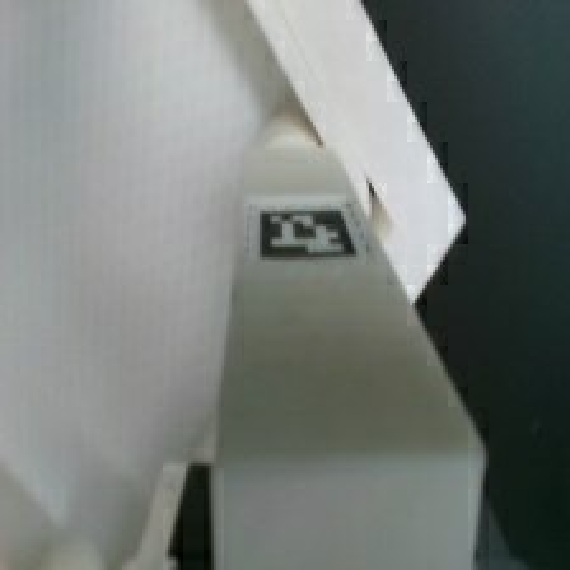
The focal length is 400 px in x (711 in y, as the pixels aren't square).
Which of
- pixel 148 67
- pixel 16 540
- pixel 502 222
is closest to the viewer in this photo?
pixel 148 67

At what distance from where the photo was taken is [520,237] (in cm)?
18.8

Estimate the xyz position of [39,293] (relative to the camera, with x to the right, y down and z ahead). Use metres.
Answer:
(-0.114, 0.003, 0.185)

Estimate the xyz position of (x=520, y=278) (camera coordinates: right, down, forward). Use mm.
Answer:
(110, -1, 192)

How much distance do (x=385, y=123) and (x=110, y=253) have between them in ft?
0.405

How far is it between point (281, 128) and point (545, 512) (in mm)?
193

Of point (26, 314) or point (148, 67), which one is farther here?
point (26, 314)

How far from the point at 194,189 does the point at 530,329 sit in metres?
0.166

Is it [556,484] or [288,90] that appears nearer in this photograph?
[288,90]

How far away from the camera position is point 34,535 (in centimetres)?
21.3

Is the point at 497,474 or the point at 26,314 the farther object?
the point at 497,474

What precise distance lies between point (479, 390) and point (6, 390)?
23.5 centimetres

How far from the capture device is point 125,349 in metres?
0.193

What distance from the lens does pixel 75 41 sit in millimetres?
161

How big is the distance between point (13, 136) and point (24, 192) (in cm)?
1.4

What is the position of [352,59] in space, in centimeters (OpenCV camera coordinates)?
(2.2, -4.3, 14.0)

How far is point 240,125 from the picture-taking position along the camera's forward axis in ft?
0.560

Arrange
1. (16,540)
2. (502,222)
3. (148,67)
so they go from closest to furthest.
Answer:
(148,67) < (502,222) < (16,540)

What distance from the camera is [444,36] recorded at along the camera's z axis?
0.546 ft

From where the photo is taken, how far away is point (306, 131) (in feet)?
0.527

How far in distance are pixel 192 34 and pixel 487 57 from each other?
122 mm

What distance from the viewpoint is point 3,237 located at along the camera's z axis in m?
0.178

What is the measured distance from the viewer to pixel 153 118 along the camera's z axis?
169 millimetres
